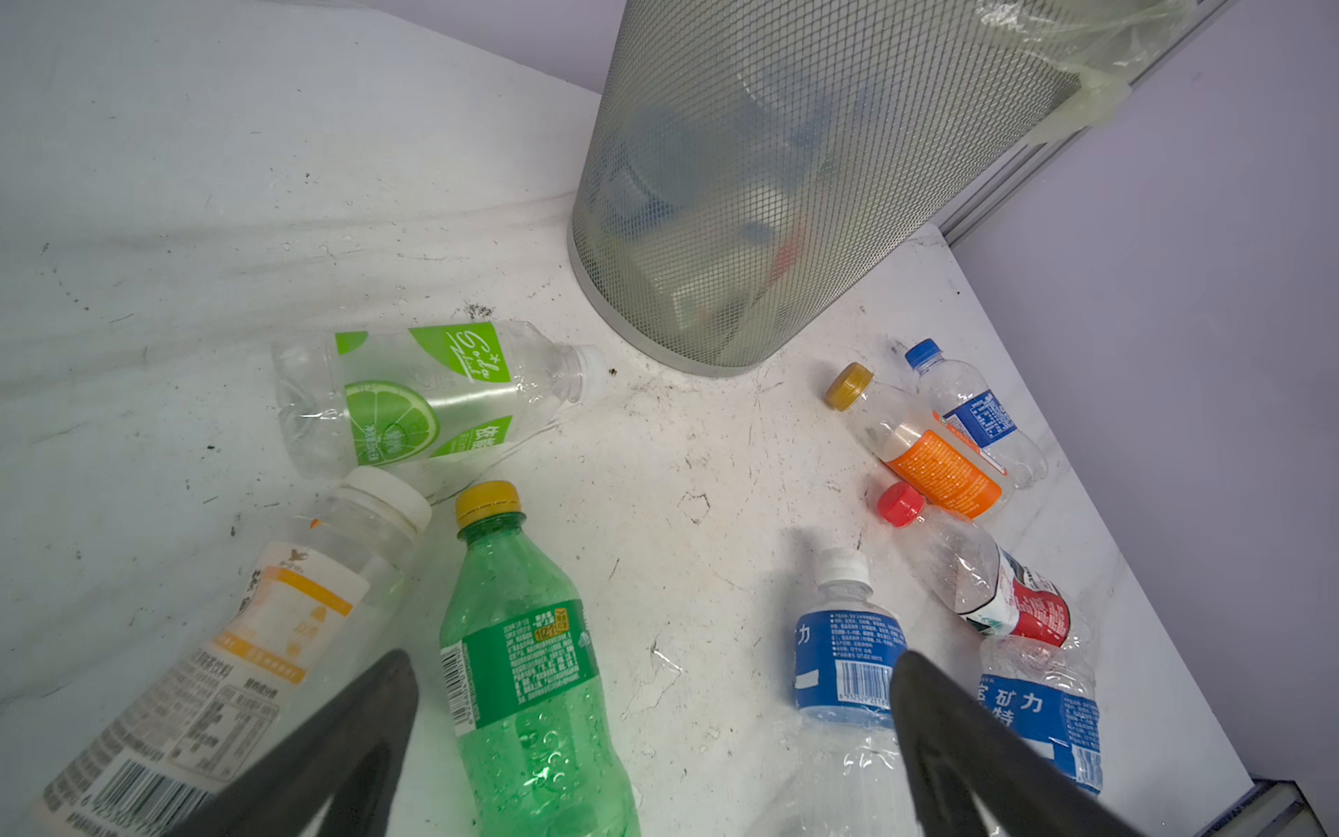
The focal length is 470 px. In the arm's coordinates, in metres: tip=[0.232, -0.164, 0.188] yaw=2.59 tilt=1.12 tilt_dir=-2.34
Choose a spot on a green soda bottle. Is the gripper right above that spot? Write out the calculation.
Green soda bottle: at (532, 681)
Spot straight below the gripper: (530, 721)
Error right in the image ~ -0.002 m
Error up in the image ~ 0.012 m
Image right, in the arm's axes = (cos(yaw), sin(yaw)) = (cos(2.59), sin(2.59)) = (-0.852, 0.524)
Image up, in the arm's axes = (-sin(yaw), cos(yaw)) = (-0.524, -0.852)
Move = error right * image right + error up * image up = -0.002 * (-0.852, 0.524) + 0.012 * (-0.524, -0.852) = (-0.005, -0.011) m
Target = tip + move = (0.232, -0.164) + (-0.005, -0.011) = (0.227, -0.175) m
Distance to move = sqrt((-0.005)**2 + (-0.011)**2) = 0.012 m
Lined up (within 0.02 m)? 0.012 < 0.02, so yes
